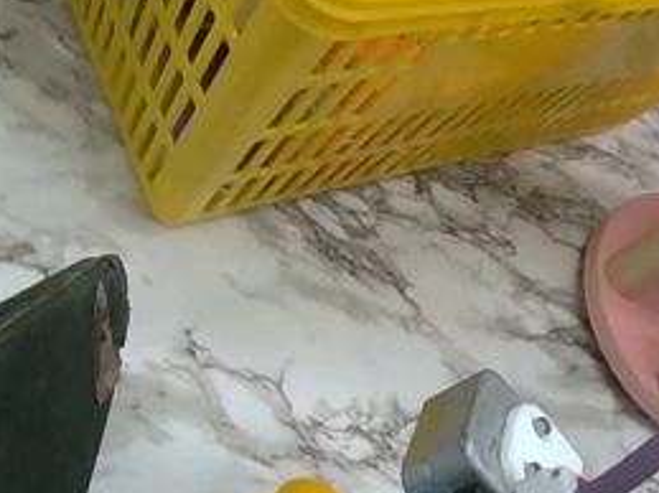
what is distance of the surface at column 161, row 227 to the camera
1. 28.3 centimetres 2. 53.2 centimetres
2
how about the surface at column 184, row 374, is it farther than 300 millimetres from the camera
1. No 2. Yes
2
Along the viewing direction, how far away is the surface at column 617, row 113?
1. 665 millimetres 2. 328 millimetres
1
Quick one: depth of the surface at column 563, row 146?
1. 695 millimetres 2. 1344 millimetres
1
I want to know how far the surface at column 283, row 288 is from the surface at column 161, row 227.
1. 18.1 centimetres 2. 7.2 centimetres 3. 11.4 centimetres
2
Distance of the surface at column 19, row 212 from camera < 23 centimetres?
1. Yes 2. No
2
